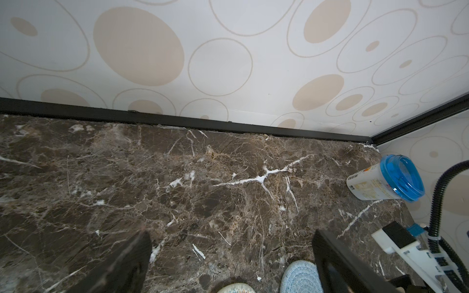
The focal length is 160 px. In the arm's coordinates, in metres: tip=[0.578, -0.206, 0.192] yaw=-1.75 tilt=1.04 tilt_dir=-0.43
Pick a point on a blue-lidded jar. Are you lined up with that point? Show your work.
Blue-lidded jar: pixel (381, 182)
Spot straight below the gripper: (184, 243)
Gap right in the picture ≈ 0.384 m
Gap up in the picture ≈ 0.106 m
Picture right, in the arm's axes = (cos(yaw), sin(yaw)) = (cos(-1.75), sin(-1.75)) = (-0.178, -0.984)
Picture up, in the arm's axes = (-sin(yaw), cos(yaw)) = (0.984, -0.178)
Move = gap right × picture right + gap up × picture up = 0.384 × (-0.178, -0.984) + 0.106 × (0.984, -0.178) = (0.036, -0.397) m
New position = tip + move = (0.578, -0.206) + (0.036, -0.397) = (0.614, -0.603) m
Length of the move = √(0.036² + (-0.397)²) = 0.399 m
Lined up (within 0.02 m)? 0.399 ≥ 0.02, so no
